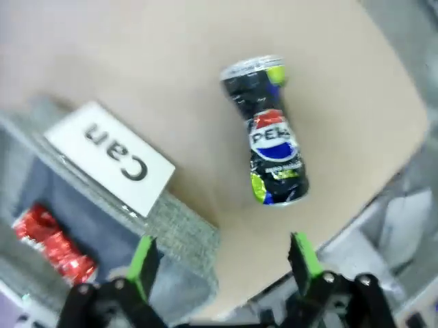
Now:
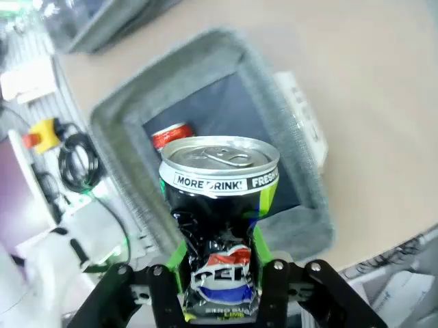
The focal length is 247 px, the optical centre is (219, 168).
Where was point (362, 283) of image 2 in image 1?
[358, 227]
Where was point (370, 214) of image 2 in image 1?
[284, 212]
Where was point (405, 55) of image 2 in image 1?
out of view
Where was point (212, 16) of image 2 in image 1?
[15, 81]
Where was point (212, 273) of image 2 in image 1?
moved
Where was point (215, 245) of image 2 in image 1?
moved
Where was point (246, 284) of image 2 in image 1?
moved
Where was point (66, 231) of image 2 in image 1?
[32, 316]
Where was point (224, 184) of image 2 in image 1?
moved
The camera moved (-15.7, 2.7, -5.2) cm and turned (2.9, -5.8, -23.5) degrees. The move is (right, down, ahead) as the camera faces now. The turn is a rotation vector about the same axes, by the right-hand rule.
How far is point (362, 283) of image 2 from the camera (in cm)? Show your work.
In image 1: (358, 227)
Lens distortion: too large to triangulate
Depth ≈ 125.5 cm
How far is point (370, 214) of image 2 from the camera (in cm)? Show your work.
In image 1: (284, 212)
Lens distortion: too large to triangulate
Depth ≈ 32.2 cm
